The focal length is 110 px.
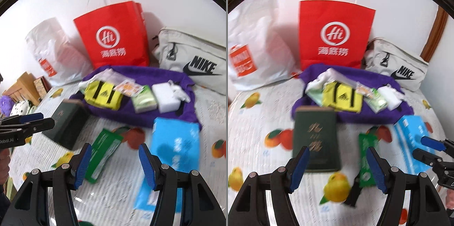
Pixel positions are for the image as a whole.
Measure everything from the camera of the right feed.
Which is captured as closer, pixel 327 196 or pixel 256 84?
pixel 327 196

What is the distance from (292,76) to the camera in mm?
339

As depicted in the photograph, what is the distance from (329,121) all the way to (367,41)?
302mm

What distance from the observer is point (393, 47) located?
0.337 m

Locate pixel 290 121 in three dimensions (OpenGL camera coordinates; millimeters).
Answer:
(-123, -19, -242)

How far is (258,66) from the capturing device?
8.07 inches

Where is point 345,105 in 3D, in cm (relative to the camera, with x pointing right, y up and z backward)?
(1.0, 2.0, -27.0)

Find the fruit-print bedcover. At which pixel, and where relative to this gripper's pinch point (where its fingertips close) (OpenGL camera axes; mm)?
(252, 139), offset (-213, -16, -63)

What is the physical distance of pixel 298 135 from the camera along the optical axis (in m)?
0.163

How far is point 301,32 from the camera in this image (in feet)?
0.796

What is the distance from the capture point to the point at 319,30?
0.812ft

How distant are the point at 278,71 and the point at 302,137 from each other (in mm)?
244

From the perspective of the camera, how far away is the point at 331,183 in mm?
178

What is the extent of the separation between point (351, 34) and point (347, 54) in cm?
7.7

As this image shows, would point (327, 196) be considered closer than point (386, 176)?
No

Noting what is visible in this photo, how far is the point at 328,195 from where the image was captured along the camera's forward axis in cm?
16.1

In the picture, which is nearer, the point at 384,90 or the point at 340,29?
the point at 340,29

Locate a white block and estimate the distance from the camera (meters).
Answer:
(390, 94), 0.321 meters

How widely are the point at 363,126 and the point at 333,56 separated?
9.97 inches
